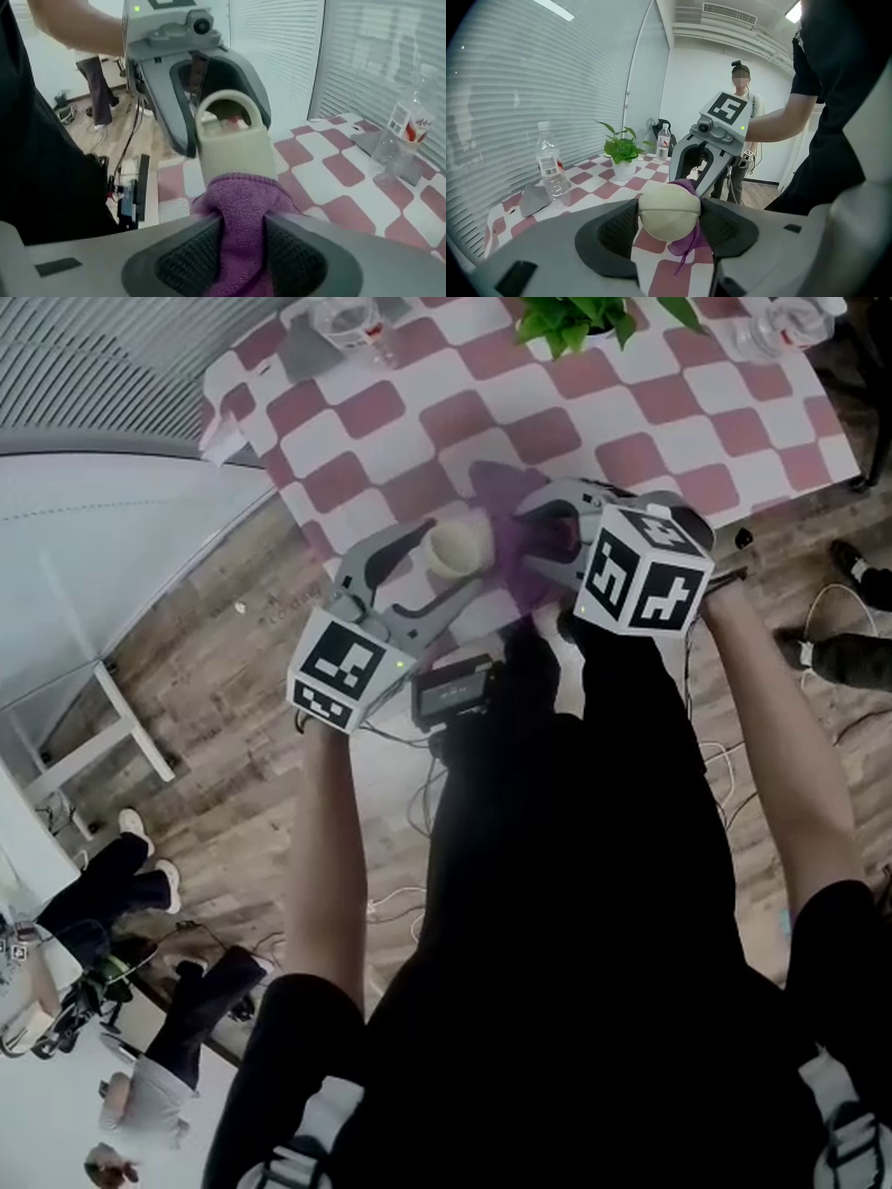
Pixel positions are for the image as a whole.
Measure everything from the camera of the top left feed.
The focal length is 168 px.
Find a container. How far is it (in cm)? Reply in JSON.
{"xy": [234, 138], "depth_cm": 11.1}
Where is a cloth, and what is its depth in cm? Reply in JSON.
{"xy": [239, 238], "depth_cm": 9.4}
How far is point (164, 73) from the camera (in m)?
0.134
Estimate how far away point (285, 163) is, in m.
0.342
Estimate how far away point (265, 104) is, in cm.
15.8
